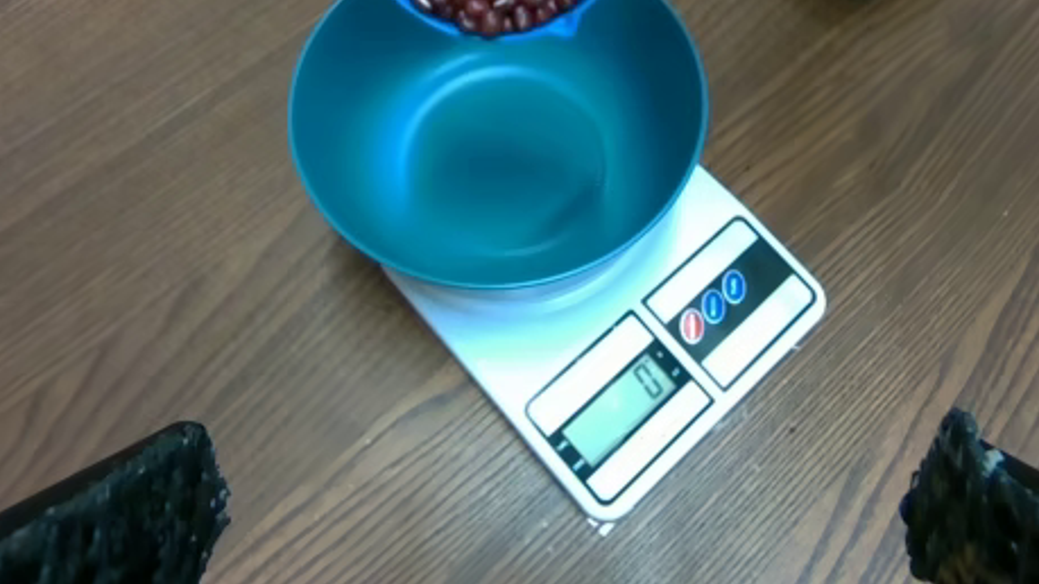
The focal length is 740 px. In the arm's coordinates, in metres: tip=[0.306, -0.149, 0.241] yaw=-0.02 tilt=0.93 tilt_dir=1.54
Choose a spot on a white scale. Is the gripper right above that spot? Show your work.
White scale: at (619, 354)
Where the gripper would land: (566, 543)
Gap right in the picture ~ 0.022 m
Gap up in the picture ~ 0.077 m
Picture right, in the arm's axes = (cos(yaw), sin(yaw)) = (cos(-0.02), sin(-0.02)) = (1.000, -0.020)
Picture up, in the arm's axes = (-sin(yaw), cos(yaw)) = (0.020, 1.000)
Move = gap right * picture right + gap up * picture up = 0.022 * (1.000, -0.020) + 0.077 * (0.020, 1.000) = (0.024, 0.077) m
Goal = tip + move = (0.306, -0.149) + (0.024, 0.077) = (0.330, -0.072) m
Length of the move = sqrt(0.024**2 + 0.077**2) = 0.081 m
Lined up (within 0.02 m)? 0.081 >= 0.02, so no
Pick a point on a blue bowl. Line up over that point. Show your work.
Blue bowl: at (499, 155)
Where the gripper would land: (566, 543)
Gap right in the picture ~ -0.035 m
Gap up in the picture ~ 0.169 m
Picture right, in the arm's axes = (cos(yaw), sin(yaw)) = (cos(-0.02), sin(-0.02)) = (1.000, -0.020)
Picture up, in the arm's axes = (-sin(yaw), cos(yaw)) = (0.020, 1.000)
Move = gap right * picture right + gap up * picture up = -0.035 * (1.000, -0.020) + 0.169 * (0.020, 1.000) = (-0.032, 0.170) m
Goal = tip + move = (0.306, -0.149) + (-0.032, 0.170) = (0.274, 0.021) m
Length of the move = sqrt((-0.032)**2 + 0.170**2) = 0.173 m
Lined up before moving (within 0.02 m)? 0.173 >= 0.02, so no
